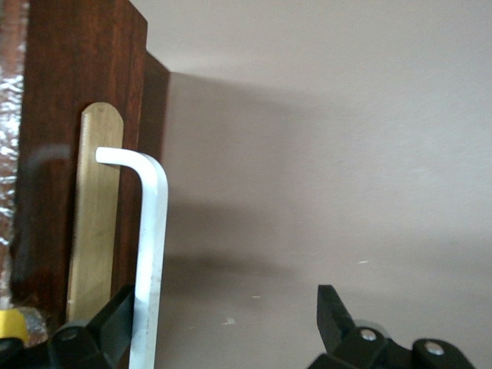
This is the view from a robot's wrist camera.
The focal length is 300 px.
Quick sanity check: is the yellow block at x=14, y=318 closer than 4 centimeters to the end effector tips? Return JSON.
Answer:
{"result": false}
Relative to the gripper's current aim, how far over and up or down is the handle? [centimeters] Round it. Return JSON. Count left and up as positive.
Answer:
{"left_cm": 4, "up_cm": 7}
